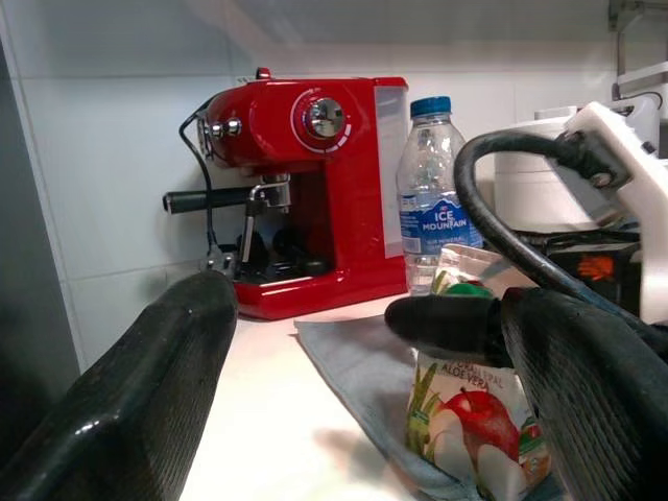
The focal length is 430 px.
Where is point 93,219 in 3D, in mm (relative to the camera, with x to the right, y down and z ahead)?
(-357, -46, 608)

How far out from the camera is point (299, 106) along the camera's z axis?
0.469 m

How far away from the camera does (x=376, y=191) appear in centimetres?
52.3

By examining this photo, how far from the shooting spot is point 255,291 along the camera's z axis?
49.5 centimetres

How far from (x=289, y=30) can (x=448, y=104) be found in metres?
0.472

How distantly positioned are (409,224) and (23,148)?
48.0 centimetres

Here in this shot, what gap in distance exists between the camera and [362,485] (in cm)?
22.0

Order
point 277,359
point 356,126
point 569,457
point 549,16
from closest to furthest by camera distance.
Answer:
1. point 569,457
2. point 277,359
3. point 356,126
4. point 549,16

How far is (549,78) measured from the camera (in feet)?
2.865

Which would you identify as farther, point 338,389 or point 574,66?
point 574,66

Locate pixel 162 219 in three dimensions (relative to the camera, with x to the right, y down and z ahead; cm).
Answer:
(-27.0, -4.9, 64.2)

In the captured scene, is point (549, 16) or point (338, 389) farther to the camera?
point (549, 16)

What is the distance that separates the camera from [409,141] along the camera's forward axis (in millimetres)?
315

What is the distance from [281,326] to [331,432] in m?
0.213

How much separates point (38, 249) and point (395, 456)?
47.7cm

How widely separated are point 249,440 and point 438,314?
16.2 cm

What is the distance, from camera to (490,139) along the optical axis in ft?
0.399

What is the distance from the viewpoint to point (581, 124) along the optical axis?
145 millimetres

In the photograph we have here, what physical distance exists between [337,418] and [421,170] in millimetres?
181

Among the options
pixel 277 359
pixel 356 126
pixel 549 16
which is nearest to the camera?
pixel 277 359

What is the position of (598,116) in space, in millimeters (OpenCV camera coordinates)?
(88, -46, 141)

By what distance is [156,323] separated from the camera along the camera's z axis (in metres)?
0.070

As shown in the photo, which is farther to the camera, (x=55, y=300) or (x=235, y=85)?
(x=235, y=85)
